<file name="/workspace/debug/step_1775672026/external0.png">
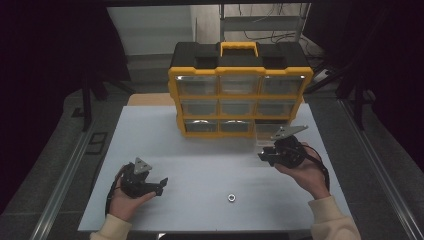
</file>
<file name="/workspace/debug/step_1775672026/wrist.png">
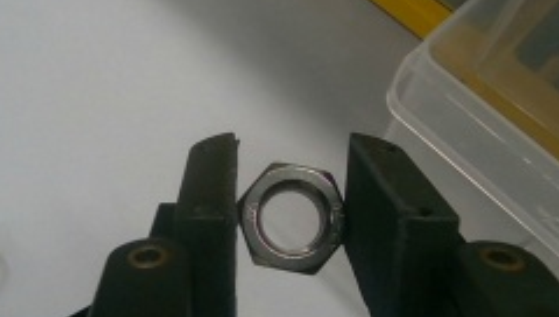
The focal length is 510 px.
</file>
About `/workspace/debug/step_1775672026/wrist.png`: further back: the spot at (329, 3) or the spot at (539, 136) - the spot at (329, 3)
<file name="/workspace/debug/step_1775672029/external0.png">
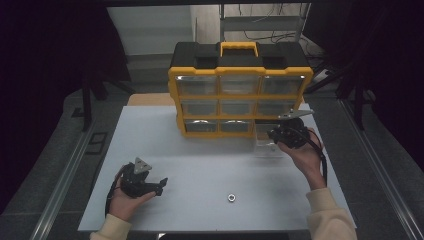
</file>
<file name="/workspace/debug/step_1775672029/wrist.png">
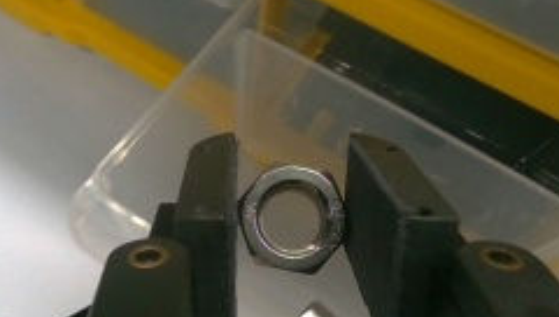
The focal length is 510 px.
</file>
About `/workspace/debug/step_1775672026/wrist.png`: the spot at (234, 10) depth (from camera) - 27.1 cm
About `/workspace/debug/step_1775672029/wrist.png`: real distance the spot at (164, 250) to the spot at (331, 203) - 3.7 cm
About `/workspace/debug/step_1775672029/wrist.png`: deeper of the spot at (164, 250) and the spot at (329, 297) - the spot at (329, 297)
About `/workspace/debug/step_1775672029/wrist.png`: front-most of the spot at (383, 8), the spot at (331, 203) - the spot at (331, 203)
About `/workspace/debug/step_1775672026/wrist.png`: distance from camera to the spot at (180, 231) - 7.5 cm
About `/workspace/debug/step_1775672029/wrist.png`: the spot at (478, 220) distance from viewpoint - 16.4 cm
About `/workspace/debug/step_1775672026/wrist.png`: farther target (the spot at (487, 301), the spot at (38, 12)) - the spot at (38, 12)
